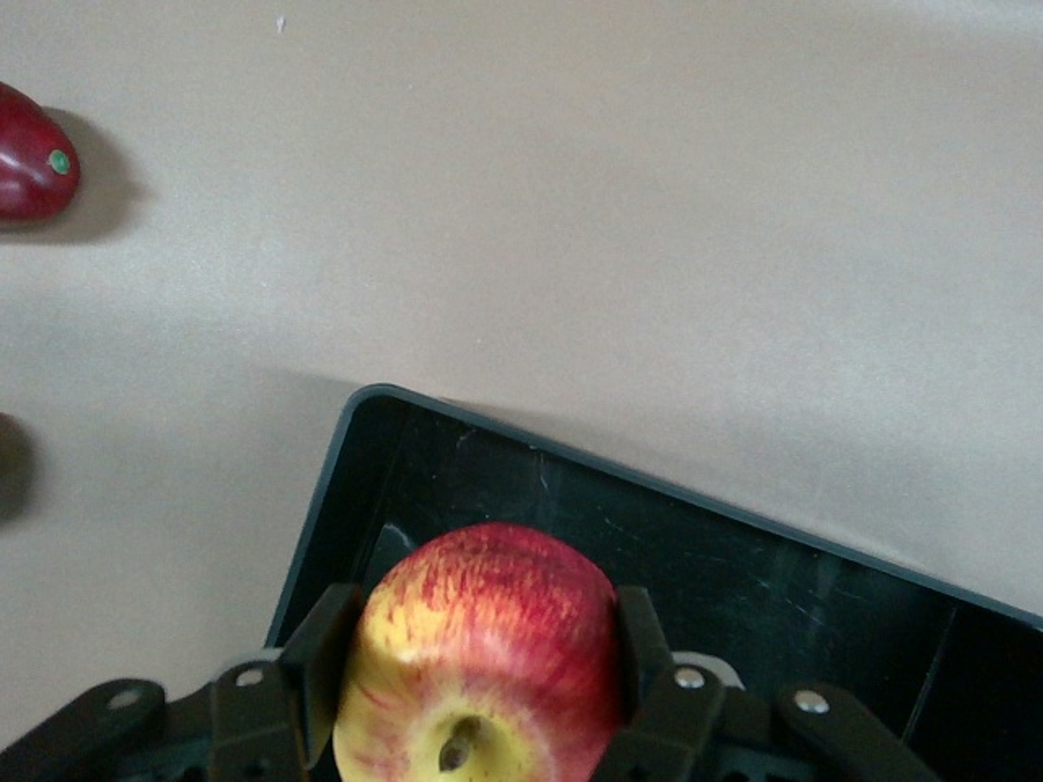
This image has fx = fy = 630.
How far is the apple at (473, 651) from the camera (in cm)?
13.2
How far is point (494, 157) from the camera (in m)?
0.30
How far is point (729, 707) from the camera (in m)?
0.11
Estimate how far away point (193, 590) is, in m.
0.32
